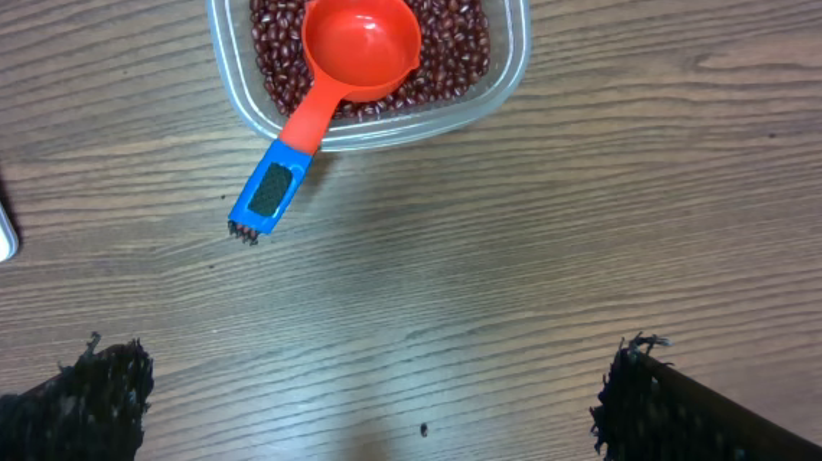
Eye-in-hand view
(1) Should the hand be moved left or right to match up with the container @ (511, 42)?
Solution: right
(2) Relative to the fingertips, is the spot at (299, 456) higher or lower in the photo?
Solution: Lower
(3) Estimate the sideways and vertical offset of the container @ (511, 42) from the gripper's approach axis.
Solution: Right 66mm and up 44mm
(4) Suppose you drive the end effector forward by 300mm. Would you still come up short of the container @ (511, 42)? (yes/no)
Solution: No
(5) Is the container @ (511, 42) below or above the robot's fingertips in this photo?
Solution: Above
